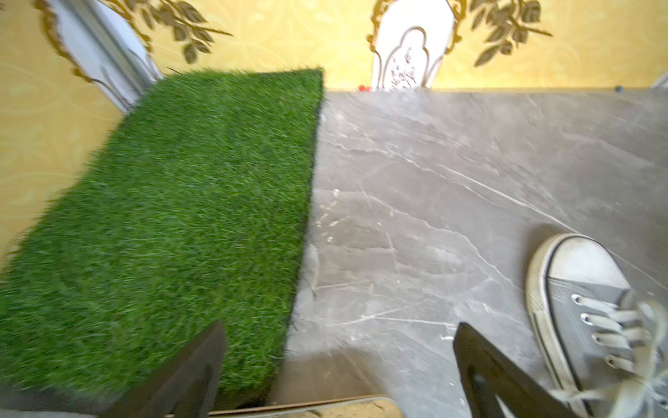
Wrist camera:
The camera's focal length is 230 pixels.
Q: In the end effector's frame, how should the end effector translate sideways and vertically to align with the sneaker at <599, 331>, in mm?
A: right: 272 mm / down: 132 mm
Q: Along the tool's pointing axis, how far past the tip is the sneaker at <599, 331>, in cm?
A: 10 cm
